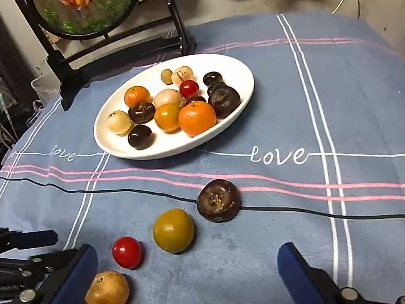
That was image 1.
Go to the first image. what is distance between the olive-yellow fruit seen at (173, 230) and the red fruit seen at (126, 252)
0.055 metres
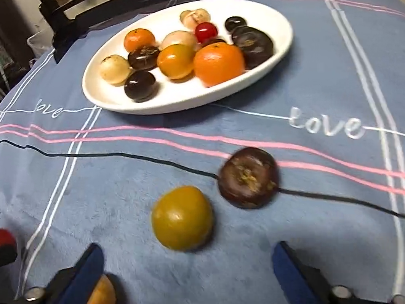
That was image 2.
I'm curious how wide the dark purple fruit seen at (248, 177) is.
0.039 metres
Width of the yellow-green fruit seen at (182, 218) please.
0.040 metres
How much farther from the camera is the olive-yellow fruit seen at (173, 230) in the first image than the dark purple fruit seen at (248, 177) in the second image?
0.057 metres
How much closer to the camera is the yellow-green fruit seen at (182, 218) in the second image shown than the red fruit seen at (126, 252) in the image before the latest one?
0.082 metres
